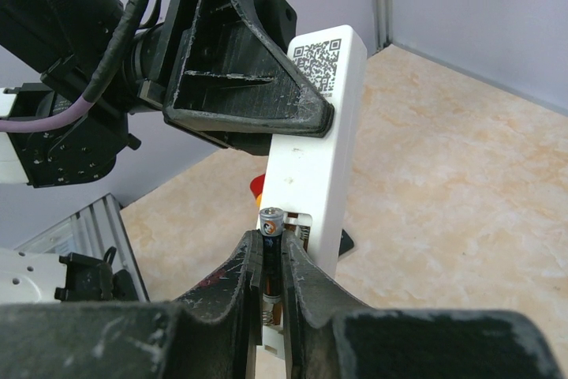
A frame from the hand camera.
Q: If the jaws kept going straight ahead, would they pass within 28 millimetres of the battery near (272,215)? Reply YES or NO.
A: YES.
